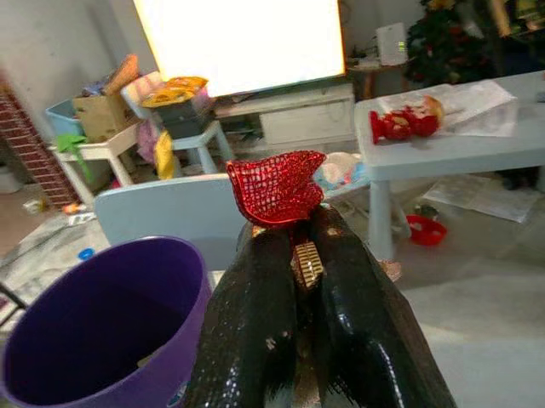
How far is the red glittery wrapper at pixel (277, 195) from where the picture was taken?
78 mm or so.

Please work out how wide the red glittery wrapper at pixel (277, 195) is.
20 mm

